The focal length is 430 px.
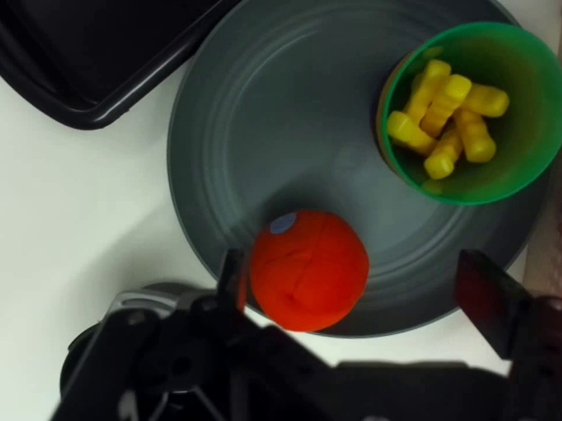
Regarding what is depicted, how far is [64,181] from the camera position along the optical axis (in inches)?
13.28

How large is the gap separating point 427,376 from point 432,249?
0.819 feet

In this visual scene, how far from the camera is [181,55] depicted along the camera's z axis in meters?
0.283

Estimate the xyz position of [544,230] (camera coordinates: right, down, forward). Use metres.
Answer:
(0.178, 0.013, 0.296)

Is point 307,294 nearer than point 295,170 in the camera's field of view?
Yes

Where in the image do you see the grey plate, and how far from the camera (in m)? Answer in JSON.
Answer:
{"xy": [295, 106], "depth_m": 0.309}

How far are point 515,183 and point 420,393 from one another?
5.75 inches

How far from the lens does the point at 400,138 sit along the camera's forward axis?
23.3cm

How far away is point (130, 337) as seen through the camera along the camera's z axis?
0.101m

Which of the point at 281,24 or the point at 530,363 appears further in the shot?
the point at 281,24

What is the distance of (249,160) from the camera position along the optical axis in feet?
1.050

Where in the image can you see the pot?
(76, 356)

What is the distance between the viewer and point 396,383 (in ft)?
0.297

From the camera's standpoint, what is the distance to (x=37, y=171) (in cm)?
33.6

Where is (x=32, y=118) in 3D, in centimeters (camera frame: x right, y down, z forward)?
(-19.1, -7.1, 32.5)

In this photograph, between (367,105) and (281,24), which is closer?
(281,24)

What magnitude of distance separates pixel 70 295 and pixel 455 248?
31.7 cm

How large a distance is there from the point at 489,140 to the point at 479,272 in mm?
108

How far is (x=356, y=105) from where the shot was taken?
0.308 m
